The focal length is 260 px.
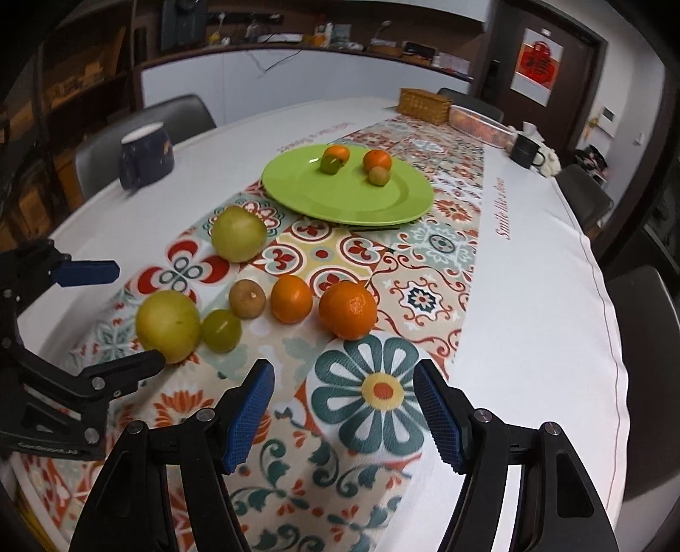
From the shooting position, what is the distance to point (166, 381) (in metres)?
0.146

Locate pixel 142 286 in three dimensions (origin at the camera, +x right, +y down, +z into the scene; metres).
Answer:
(-0.187, -0.005, 0.191)

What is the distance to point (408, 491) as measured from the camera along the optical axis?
0.406 feet

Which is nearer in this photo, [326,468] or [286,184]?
[326,468]

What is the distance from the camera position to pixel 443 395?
0.088 m

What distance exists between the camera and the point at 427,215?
1.006ft

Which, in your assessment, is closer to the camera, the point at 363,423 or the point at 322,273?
the point at 363,423

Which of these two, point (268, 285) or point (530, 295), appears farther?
point (530, 295)

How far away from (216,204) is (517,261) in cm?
37.8

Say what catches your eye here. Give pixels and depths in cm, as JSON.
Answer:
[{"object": "worktop", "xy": [531, 306], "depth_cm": 23.5}, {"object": "large orange", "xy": [349, 310], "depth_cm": 16.4}]

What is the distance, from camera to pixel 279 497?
115mm

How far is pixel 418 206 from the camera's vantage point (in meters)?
0.282

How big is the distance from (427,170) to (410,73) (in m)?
1.630

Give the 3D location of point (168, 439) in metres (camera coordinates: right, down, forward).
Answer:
(-0.057, 0.048, 0.062)

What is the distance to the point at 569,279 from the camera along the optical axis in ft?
0.929

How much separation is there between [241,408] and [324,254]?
6.93 inches

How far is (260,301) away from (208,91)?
3.767 ft

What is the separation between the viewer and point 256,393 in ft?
0.316
